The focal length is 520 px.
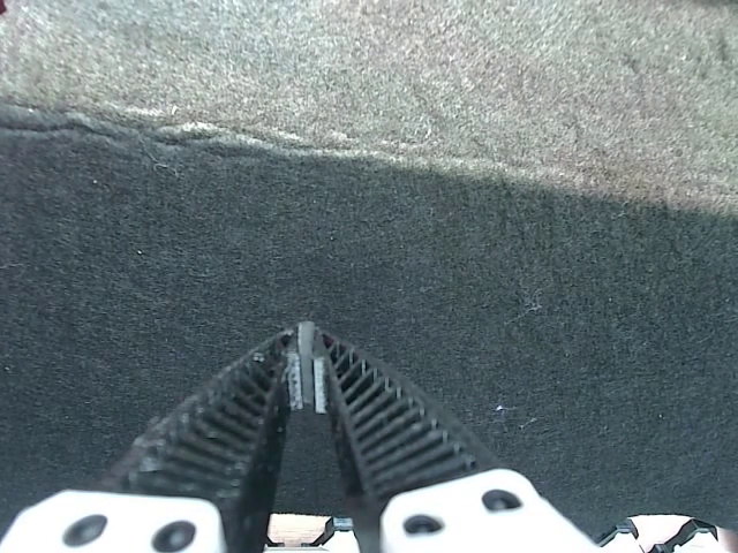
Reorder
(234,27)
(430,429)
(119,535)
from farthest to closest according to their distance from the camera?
1. (234,27)
2. (430,429)
3. (119,535)

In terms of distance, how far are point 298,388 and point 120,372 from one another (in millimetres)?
152

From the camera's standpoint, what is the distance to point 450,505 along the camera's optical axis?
0.08 meters

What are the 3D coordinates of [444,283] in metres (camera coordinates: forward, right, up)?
(0.225, 0.038, -0.006)

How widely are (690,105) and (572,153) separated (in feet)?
0.14

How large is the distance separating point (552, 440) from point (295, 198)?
0.554 ft

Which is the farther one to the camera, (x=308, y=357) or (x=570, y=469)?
(x=570, y=469)

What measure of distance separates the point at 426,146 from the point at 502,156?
0.03 m

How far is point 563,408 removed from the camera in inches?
9.77

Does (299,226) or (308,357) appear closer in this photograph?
(308,357)

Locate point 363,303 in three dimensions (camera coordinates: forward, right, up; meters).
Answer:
(0.228, 0.003, -0.015)

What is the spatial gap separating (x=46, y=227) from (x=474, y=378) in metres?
0.19

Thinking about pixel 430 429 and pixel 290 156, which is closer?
pixel 430 429

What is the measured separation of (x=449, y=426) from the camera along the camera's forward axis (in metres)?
0.10

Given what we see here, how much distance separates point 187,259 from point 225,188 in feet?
0.12

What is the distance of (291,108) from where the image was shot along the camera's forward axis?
19.5 cm

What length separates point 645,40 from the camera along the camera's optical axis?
0.19 m

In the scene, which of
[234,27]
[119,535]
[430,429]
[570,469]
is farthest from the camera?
[570,469]

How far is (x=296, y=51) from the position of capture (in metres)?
0.19

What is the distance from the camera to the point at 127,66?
0.19 m

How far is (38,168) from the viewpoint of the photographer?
20.2 centimetres

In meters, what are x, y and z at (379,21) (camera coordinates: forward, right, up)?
(0.184, 0.008, 0.087)

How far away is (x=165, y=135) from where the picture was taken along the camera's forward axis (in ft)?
0.65
